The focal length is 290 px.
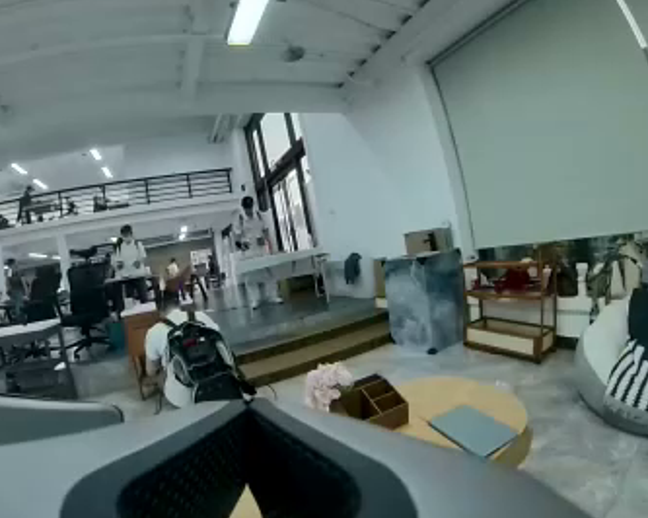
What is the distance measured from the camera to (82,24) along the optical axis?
3.858 feet

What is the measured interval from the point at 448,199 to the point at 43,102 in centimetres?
374.7

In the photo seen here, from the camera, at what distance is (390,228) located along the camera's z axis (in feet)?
10.476

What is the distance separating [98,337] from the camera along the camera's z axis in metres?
2.443

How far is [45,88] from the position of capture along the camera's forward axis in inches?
60.83

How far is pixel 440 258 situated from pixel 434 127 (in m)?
1.134

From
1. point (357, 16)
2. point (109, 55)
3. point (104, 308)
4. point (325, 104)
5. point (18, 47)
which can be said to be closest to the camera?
point (18, 47)

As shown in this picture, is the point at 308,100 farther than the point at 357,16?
Yes

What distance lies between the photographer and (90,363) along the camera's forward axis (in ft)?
6.797

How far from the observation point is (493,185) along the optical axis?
234.6 cm

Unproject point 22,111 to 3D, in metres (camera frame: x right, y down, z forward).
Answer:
(-2.633, -1.386, 1.595)

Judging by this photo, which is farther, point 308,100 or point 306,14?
point 308,100

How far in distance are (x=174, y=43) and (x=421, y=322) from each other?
115.92 inches

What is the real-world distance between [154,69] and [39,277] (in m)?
2.586

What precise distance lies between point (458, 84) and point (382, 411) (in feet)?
8.786

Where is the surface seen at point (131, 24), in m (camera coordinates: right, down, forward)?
(-1.207, -1.628, 1.381)

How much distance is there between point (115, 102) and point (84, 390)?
2716 mm

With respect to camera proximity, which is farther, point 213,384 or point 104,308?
point 104,308

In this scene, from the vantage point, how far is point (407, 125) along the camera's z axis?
2715 millimetres

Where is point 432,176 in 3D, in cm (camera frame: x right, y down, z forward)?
(99.5, -73.1, 262.7)

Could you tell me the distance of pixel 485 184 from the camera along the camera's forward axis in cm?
240.5

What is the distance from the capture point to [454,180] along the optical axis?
8.293ft

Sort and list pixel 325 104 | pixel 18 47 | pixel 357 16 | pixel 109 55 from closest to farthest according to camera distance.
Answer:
pixel 18 47 < pixel 109 55 < pixel 357 16 < pixel 325 104
